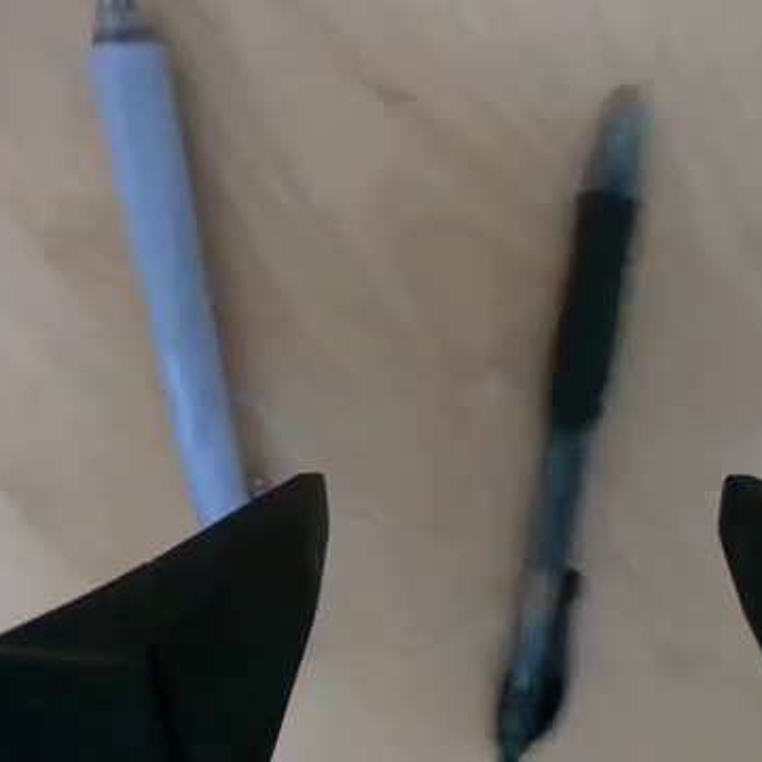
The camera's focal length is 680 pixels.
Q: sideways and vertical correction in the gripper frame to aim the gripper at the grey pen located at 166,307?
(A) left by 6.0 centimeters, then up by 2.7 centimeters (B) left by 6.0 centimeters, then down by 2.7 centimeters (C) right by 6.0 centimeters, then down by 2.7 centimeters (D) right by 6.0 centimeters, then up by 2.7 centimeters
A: A
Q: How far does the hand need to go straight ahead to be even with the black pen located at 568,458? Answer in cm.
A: 1.9 centimeters
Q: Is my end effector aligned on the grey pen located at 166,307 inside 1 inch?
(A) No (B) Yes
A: A
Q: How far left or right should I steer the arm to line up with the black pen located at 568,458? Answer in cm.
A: right by 1.1 centimeters
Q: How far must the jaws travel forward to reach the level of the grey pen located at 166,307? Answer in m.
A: 0.018 meters
